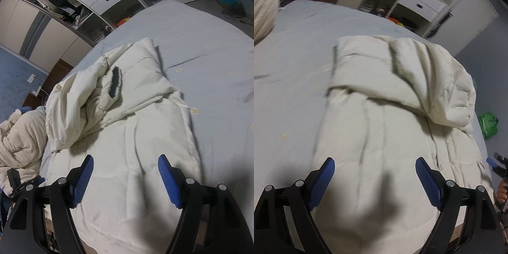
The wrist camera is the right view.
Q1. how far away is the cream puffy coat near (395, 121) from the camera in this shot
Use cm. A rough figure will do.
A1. 21 centimetres.

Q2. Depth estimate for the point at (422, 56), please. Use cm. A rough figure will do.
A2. 22 centimetres.

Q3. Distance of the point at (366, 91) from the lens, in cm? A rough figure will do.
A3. 19 centimetres.

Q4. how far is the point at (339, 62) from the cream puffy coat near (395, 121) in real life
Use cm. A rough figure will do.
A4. 16 centimetres.

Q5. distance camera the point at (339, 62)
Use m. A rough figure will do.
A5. 0.20 metres.

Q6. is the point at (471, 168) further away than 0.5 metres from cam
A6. No.

